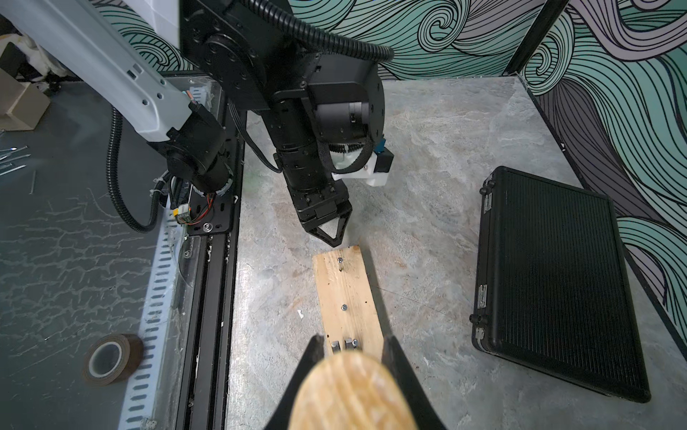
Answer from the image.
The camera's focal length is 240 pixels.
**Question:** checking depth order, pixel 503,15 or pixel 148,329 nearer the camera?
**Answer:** Pixel 148,329

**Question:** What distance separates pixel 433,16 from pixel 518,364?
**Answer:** About 68.6 cm

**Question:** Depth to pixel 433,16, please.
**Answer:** About 57.0 cm

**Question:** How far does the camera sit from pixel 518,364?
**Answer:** About 37.4 cm

